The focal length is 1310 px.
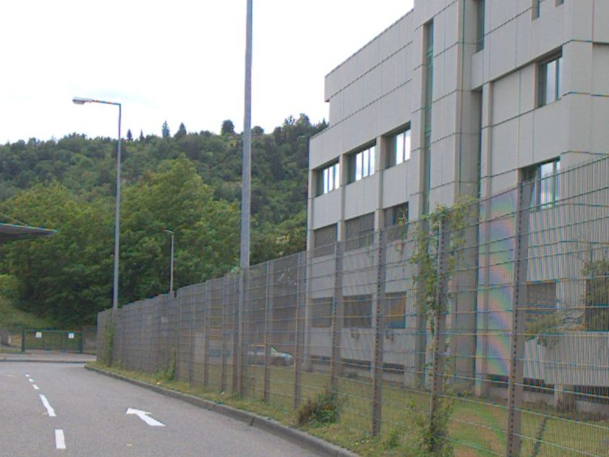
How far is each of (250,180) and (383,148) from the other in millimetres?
40465

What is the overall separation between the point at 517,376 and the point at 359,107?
6006 cm

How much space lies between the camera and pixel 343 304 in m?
18.5

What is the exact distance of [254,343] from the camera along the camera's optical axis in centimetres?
2512

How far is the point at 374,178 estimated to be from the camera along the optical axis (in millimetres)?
67862

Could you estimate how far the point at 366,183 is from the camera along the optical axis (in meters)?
69.4

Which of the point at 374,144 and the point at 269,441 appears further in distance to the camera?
the point at 374,144

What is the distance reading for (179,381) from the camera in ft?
115

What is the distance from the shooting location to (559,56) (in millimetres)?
46474

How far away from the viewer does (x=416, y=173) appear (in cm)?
5871

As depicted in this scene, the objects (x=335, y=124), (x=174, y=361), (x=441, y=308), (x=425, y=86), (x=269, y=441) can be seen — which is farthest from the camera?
(x=335, y=124)

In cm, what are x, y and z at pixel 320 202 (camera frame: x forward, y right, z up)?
(7923, 98, 146)

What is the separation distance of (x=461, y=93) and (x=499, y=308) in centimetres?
4253

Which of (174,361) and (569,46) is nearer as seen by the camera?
(174,361)

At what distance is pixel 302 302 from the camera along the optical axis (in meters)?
21.1

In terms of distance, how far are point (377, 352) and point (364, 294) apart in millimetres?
1124

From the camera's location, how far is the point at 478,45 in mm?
53986

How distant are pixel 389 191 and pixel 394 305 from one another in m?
49.9

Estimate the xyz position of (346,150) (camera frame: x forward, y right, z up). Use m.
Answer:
(73.25, 2.34, 4.09)

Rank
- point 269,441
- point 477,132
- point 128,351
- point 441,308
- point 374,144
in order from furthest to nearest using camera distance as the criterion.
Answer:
point 374,144, point 477,132, point 128,351, point 269,441, point 441,308

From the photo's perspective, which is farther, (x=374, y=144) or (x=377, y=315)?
(x=374, y=144)

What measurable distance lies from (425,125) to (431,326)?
147 ft

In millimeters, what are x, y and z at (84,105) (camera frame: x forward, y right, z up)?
(57471, -9623, 5118)
